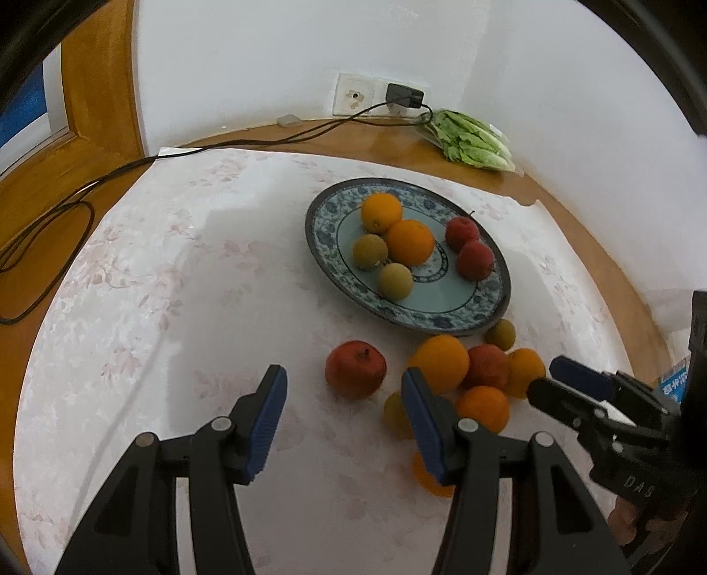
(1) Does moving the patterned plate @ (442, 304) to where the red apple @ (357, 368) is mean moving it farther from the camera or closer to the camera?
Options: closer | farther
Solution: closer
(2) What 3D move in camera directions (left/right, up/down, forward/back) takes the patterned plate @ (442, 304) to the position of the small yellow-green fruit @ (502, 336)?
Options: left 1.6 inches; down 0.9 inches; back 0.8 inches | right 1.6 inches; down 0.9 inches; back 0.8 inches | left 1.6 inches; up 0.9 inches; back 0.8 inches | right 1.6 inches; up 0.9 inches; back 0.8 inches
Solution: right 1.6 inches; down 0.9 inches; back 0.8 inches
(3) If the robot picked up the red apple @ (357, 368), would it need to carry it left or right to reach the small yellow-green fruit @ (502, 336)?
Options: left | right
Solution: right
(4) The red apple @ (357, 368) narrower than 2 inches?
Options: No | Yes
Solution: Yes
